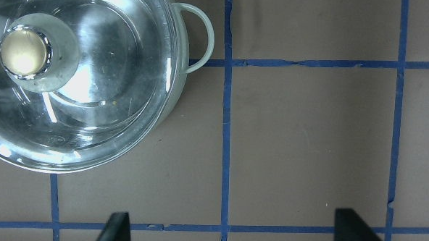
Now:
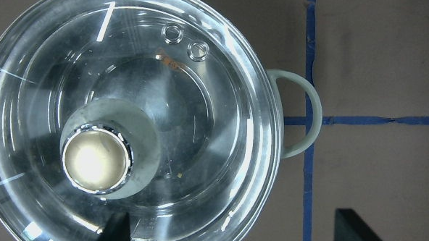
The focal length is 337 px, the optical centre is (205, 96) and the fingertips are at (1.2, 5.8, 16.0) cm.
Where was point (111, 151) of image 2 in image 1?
[34, 45]
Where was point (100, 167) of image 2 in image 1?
[26, 56]
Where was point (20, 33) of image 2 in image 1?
out of view
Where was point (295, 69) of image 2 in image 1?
[215, 18]
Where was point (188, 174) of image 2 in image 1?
[121, 102]
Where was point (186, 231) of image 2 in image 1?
[107, 137]
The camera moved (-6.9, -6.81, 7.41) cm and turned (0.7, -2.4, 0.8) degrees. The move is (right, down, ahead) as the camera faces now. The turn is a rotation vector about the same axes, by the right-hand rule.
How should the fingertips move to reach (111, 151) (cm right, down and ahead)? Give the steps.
Same point in image 1: (34, 45)
Lens distortion: small
Without the rotation = (34, 45) rotated by (-0.7, 2.4, -0.8) degrees = (51, 52)
Parallax in y = 52 - 151 = -99 px
Pixels from centre = 52 - 96 = -44 px
Depth = (focal length × move down - pixels from centre × move ahead) / parallax = (337 × (-6.81) - (-44) × 7.41) / (-99) = (-2294.97 - (-326.04)) / (-99) = -1968.93 / (-99) = 19.9 cm
Right of the camera = (x - centre x) × depth / focal length = (111 - 205) × 19.9 / 337 = -5.6 cm
Down from the camera = (y - centre y) × depth / focal length = (151 - 96) × 19.9 / 337 = 3.2 cm
From the fingertips = (right, down, depth) - fingertips = (-5.6, 3.2, 19.9) - (1.2, 5.8, 16.0) = (-6.8, -2.6, 3.9) cm
Would closing now pinch that exact spot? no
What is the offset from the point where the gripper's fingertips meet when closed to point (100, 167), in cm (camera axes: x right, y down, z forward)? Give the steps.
Same point in image 1: (26, 56)
Lens distortion: small
Without the rotation = (26, 56) rotated by (-0.7, 2.4, -0.8) degrees = (43, 63)
Parallax in y = 63 - 167 = -104 px
Pixels from centre = 63 - 96 = -33 px
Depth = (focal length × move down - pixels from centre × move ahead) / parallax = (337 × (-6.81) - (-33) × 7.41) / (-104) = (-2294.97 - (-244.53)) / (-104) = -2050.44 / (-104) = 19.7 cm
Right of the camera = (x - centre x) × depth / focal length = (100 - 205) × 19.7 / 337 = -6.1 cm
Down from the camera = (y - centre y) × depth / focal length = (167 - 96) × 19.7 / 337 = 4.2 cm
From the fingertips = (right, down, depth) - fingertips = (-6.1, 4.2, 19.7) - (1.2, 5.8, 16.0) = (-7.3, -1.6, 3.7) cm
Would closing now pinch that exact spot? no
